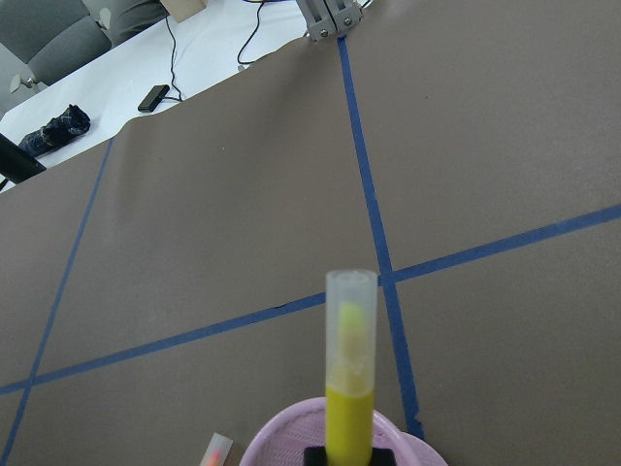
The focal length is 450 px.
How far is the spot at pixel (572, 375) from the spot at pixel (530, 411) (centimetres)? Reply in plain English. Straight-line distance, the spot at pixel (572, 375) to the spot at pixel (530, 411): 3.2 cm.
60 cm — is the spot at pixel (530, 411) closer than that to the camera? yes
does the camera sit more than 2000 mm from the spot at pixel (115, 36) no
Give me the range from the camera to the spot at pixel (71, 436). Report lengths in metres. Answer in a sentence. The spot at pixel (71, 436) sits 0.409 m from the camera.
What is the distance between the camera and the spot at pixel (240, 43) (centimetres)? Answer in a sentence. In this image, the depth of the spot at pixel (240, 43) is roughly 94.0 cm.
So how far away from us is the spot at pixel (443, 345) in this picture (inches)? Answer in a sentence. The depth of the spot at pixel (443, 345) is 11.8 in.
